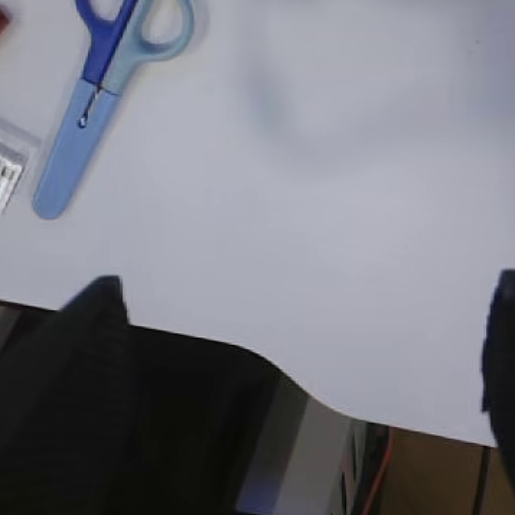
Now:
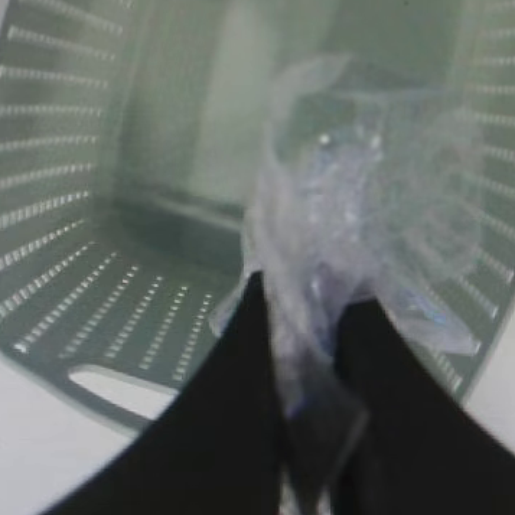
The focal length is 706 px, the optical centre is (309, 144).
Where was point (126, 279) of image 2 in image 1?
out of view
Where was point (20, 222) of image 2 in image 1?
out of view
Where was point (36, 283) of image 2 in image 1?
out of view
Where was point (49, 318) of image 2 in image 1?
out of view
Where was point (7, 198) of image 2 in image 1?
out of view
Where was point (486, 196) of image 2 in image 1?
out of view
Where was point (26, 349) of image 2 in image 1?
out of view
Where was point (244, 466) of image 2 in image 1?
on the gripper
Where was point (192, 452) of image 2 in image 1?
on the gripper
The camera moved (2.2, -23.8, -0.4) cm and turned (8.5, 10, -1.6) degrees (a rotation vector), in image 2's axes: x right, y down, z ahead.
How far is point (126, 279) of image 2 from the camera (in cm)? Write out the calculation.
In image 1: out of view, so can't triangulate
Depth ≈ 26.3 cm
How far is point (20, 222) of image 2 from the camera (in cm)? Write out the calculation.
In image 1: out of view, so can't triangulate
Depth ≈ 22.1 cm
